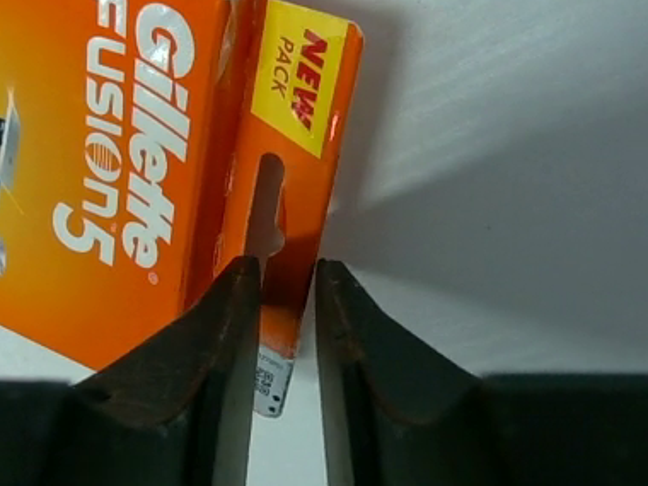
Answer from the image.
From the viewpoint of this photo, the spot at pixel (150, 23) is 4.8 inches away.
The straight-line distance between the spot at pixel (491, 328) and the spot at pixel (150, 23) is 3.8 inches.
Measured in 3D, the distance from the spot at pixel (45, 185) to the spot at pixel (123, 118) is 1.2 inches.
From the viewpoint of this photo, the spot at pixel (304, 217) is 5.4 inches away.
From where the picture was taken, the spot at pixel (65, 116) is about 5.4 inches away.
